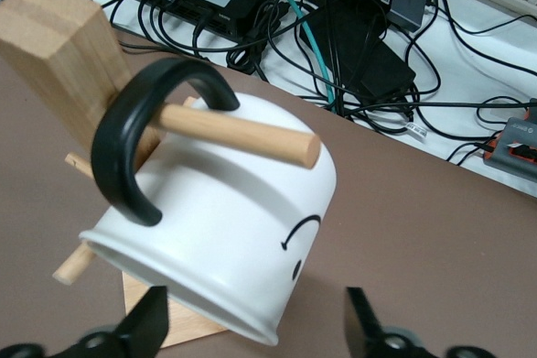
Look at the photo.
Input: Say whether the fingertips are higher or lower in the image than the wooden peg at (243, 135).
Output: lower
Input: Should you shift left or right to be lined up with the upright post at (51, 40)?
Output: left
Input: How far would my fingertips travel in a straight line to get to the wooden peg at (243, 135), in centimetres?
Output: 9.7 cm
